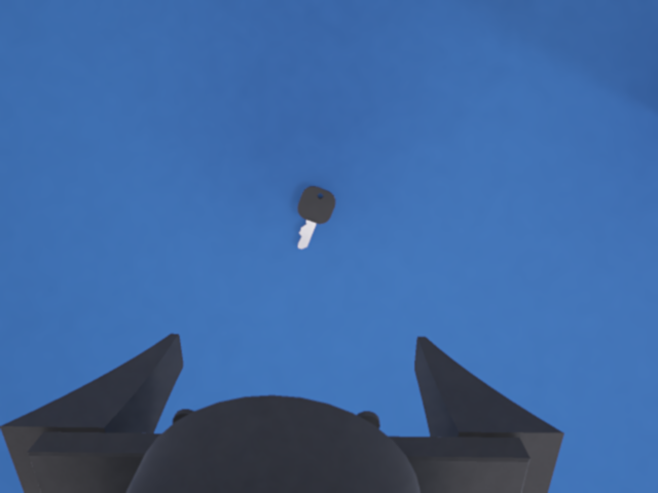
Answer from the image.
Is point (480, 280) less than 40 centimetres out from the lens? Return a boolean. -> true
Is the key @ (314, 211) less than 70 centimetres out from the lens? Return a boolean. -> true
Is point (354, 147) less than 40 centimetres out from the lens? Return a boolean. -> true
